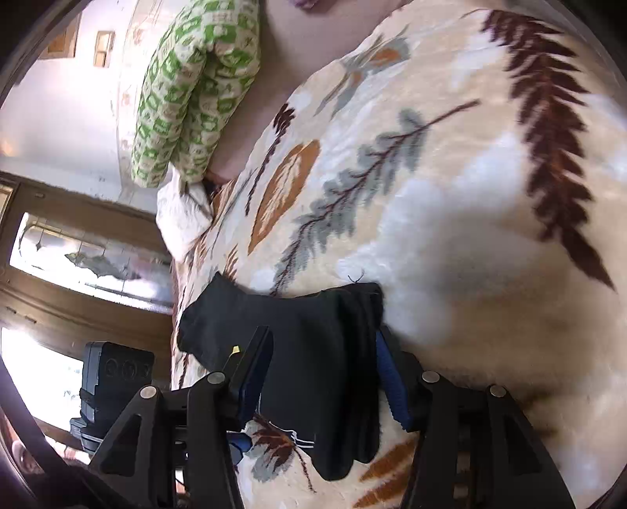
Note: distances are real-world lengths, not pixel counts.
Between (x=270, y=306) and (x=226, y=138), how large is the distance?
444mm

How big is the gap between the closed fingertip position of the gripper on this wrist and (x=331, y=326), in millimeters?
8

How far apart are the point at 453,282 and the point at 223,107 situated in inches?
17.25

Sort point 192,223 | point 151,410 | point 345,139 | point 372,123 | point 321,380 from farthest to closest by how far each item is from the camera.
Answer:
point 192,223 → point 345,139 → point 372,123 → point 321,380 → point 151,410

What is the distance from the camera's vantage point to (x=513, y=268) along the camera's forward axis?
7.1 centimetres

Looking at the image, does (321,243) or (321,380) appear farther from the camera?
(321,243)

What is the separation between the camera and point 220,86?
0.284 m

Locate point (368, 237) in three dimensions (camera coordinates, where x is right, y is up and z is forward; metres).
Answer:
(0.029, 0.018, 0.139)

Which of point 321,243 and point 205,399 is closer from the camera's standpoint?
point 205,399

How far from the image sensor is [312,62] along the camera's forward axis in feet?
0.914

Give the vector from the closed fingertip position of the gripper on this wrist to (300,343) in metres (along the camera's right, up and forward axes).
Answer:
(-0.014, -0.013, 0.025)

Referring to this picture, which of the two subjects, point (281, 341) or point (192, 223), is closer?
point (281, 341)

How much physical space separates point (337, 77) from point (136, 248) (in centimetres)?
145.1

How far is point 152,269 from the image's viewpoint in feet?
3.960

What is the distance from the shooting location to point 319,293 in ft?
0.525

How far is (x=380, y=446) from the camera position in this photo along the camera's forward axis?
94 mm

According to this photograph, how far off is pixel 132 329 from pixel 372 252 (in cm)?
144.3

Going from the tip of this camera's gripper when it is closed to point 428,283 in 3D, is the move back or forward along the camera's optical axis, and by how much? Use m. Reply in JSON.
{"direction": "back", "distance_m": 0.027}

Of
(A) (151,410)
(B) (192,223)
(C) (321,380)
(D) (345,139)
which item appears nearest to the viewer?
(A) (151,410)

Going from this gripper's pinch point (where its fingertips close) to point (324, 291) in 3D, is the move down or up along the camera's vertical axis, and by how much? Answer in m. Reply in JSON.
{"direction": "up", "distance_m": 0.022}

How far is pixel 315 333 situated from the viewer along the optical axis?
144mm

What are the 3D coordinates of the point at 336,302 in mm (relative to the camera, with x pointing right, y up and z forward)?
(10, -19, 134)

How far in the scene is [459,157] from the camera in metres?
0.097

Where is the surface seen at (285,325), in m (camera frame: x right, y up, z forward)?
(-0.025, -0.042, 0.175)

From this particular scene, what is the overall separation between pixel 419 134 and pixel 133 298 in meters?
1.523

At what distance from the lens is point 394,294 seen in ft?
0.381

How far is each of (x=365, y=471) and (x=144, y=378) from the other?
226mm
